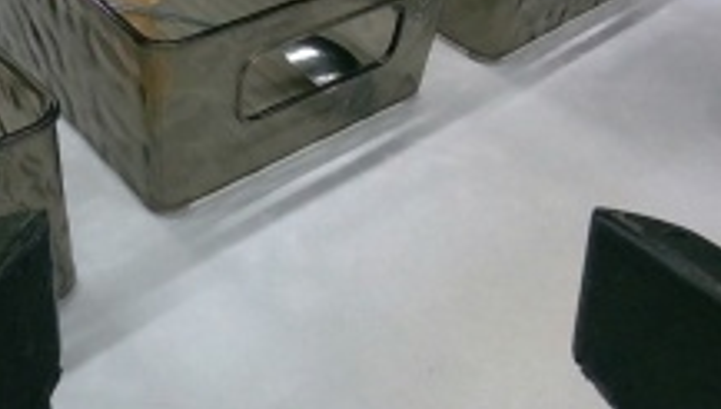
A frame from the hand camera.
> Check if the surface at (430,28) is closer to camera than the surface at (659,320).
No
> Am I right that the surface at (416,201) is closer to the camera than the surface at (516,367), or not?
No
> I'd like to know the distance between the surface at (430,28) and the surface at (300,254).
~12.0 centimeters
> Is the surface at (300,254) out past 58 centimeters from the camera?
No
